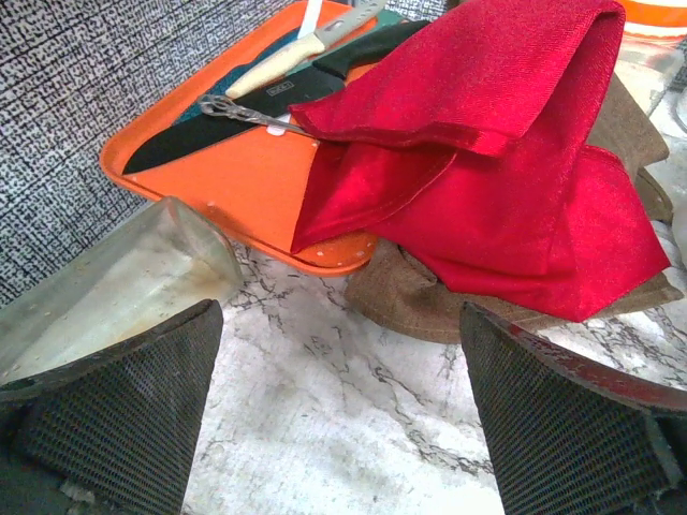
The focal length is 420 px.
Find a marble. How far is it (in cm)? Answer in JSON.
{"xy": [339, 415], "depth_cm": 21.1}
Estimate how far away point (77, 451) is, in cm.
6.9
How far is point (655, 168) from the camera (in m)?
0.32
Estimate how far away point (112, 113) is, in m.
0.30
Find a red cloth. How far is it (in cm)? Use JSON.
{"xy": [454, 155], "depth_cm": 17.0}
